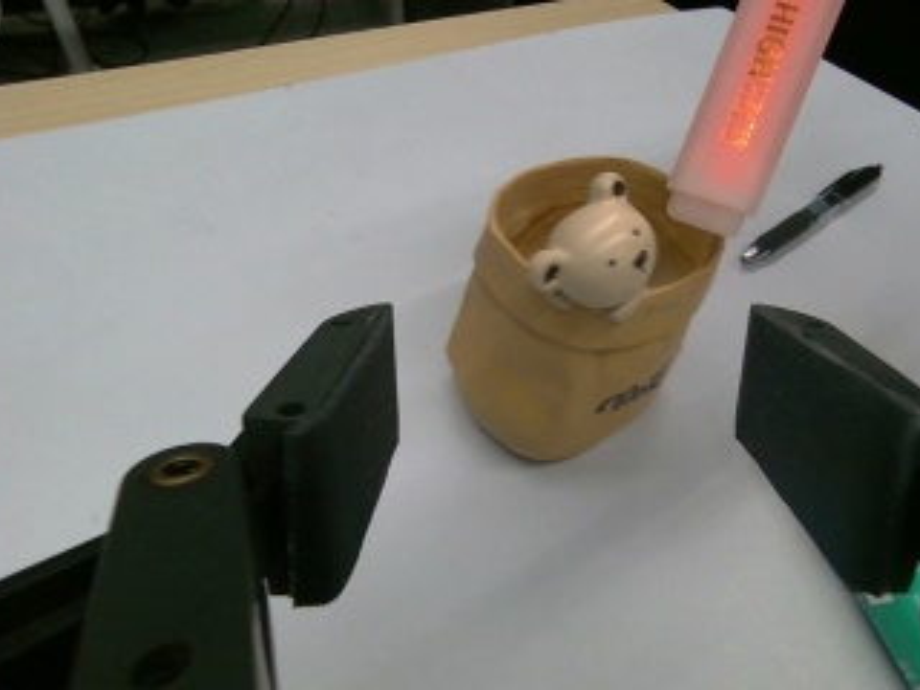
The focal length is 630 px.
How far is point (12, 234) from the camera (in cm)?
26.2
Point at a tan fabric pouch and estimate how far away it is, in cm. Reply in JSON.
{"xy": [567, 375], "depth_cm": 18.6}
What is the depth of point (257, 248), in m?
0.275
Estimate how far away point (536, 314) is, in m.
0.176
